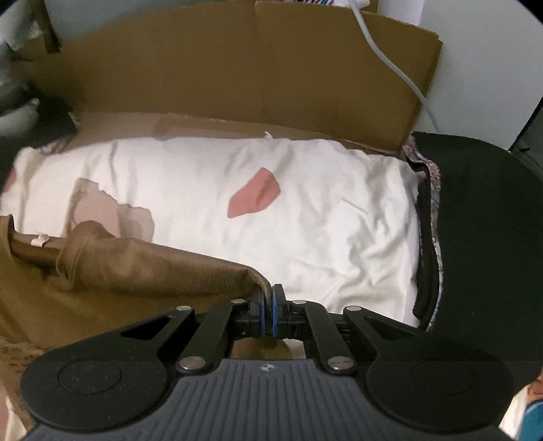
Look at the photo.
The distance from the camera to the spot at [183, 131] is 42 cm.
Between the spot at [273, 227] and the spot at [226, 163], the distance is 12 cm.
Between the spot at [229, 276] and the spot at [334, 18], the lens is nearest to the spot at [229, 276].
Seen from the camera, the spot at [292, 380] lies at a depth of 5 cm.
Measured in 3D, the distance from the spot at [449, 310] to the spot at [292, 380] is 18 cm.
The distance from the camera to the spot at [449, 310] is 16 cm.
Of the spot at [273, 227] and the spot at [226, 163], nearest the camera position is the spot at [273, 227].
